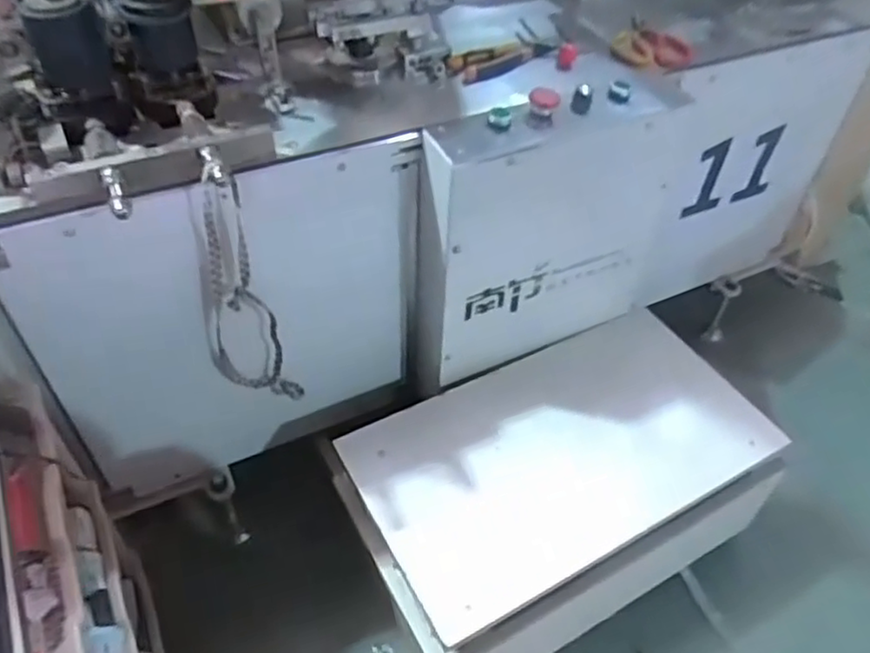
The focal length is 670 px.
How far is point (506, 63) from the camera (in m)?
0.900
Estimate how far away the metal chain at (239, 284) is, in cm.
81.7
